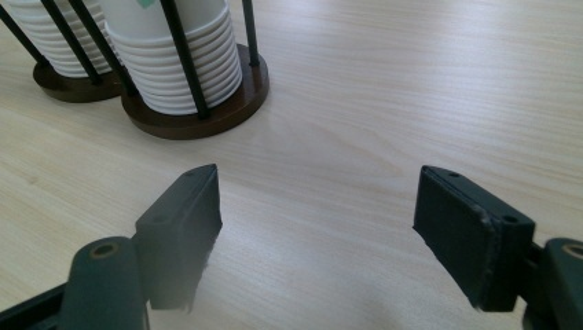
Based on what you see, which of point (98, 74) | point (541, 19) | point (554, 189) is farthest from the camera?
point (541, 19)

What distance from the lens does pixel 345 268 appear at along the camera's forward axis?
0.455 ft

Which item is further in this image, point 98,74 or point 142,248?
point 98,74

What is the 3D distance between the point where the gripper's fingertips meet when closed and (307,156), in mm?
72

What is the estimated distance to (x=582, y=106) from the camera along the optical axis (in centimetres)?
19.8

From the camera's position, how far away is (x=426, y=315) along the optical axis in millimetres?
124

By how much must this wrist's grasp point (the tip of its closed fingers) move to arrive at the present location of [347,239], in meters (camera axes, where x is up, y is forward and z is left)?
(-0.031, 0.035, -0.019)

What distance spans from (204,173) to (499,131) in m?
0.188

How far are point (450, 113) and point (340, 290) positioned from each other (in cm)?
14.2

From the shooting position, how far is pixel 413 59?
0.242m

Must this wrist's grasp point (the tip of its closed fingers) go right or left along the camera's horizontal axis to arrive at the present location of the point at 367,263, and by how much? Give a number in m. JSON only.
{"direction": "right", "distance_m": 0.027}

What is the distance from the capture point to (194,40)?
0.534ft

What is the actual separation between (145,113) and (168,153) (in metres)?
0.034

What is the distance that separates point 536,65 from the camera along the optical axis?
0.755 ft

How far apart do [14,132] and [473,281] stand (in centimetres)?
28.3

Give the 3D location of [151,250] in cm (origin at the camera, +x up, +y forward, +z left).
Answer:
(-1.9, 6.6, 3.1)

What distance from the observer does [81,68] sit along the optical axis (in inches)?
8.73

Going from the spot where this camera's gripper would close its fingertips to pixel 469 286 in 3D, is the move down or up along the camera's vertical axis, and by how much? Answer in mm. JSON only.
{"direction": "down", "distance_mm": 24}

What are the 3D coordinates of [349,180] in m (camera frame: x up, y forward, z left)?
(-0.009, 0.170, -0.033)

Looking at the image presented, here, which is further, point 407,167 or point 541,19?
point 541,19

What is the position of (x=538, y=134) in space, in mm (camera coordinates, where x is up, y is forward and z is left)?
(19, 185, -154)

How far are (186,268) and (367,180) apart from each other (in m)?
0.121

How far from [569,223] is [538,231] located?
17mm

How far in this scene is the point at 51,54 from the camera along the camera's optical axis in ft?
0.711

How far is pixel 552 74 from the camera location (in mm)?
222

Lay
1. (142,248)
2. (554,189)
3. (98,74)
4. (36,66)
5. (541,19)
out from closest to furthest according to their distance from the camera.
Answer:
(142,248)
(554,189)
(98,74)
(36,66)
(541,19)
